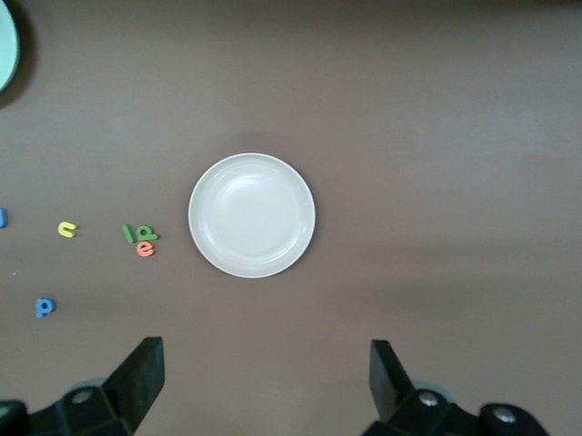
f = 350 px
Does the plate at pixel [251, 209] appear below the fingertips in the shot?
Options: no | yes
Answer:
no
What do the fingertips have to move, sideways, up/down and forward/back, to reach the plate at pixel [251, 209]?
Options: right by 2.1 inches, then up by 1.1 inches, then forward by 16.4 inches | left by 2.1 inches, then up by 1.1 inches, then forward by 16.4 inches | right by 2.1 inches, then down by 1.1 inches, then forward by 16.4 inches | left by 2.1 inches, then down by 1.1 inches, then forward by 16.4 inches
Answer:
left by 2.1 inches, then up by 1.1 inches, then forward by 16.4 inches
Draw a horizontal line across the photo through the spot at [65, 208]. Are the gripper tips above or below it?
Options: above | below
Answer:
below
